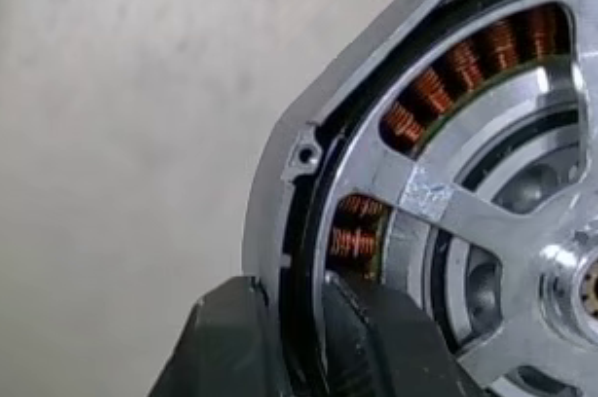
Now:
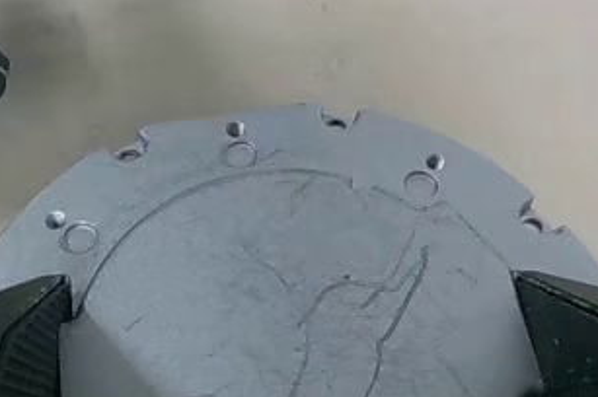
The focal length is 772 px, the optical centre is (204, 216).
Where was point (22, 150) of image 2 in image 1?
out of view
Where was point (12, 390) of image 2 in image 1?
on the gripper
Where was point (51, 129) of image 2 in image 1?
out of view
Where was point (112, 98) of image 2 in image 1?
out of view
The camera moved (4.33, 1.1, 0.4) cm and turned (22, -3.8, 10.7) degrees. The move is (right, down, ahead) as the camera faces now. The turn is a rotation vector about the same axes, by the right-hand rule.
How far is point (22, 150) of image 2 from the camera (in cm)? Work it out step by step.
Same point in image 1: out of view, so can't triangulate
Depth by eye ≈ 18.0 cm
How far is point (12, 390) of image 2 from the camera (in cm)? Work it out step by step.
Same point in image 1: it moves with the camera, so can't triangulate
Depth by eye ≈ 7.7 cm
